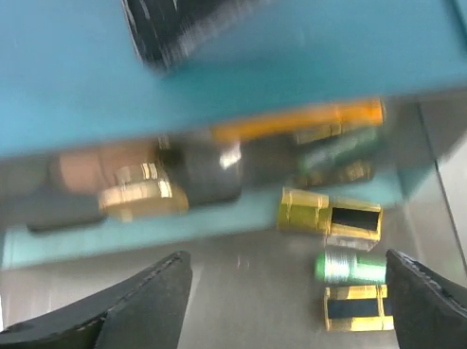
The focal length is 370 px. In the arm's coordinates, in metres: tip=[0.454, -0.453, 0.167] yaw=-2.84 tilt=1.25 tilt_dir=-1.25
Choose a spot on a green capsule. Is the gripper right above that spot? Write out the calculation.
Green capsule: pixel (334, 268)
Where the gripper would land: (301, 304)
Offset right in the image ~ 0.025 m
Offset up in the image ~ 0.019 m
Image right, in the arm's axes = (cos(yaw), sin(yaw)) = (cos(-2.84), sin(-2.84)) = (-0.955, -0.297)
Image up, in the arm's axes = (-sin(yaw), cos(yaw)) = (0.297, -0.955)
Move = offset right * image right + offset up * image up = 0.025 * (-0.955, -0.297) + 0.019 * (0.297, -0.955) = (-0.018, -0.026) m
Goal = tip + move = (0.454, -0.453) + (-0.018, -0.026) = (0.436, -0.479) m
Length of the move = sqrt((-0.018)**2 + (-0.026)**2) = 0.032 m
Lined up (within 0.02 m)? 0.032 >= 0.02, so no
